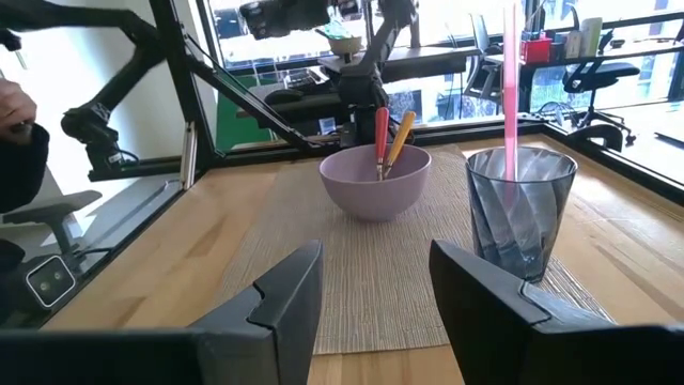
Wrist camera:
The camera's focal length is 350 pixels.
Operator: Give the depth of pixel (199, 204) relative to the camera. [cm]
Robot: 61.8 centimetres
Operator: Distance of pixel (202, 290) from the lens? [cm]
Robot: 38.6 centimetres
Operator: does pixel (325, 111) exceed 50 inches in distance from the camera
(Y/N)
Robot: N
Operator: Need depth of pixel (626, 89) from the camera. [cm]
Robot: 337.3 centimetres
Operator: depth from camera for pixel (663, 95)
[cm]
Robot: 337.1 centimetres
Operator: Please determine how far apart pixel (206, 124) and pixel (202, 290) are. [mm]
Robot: 451 millimetres
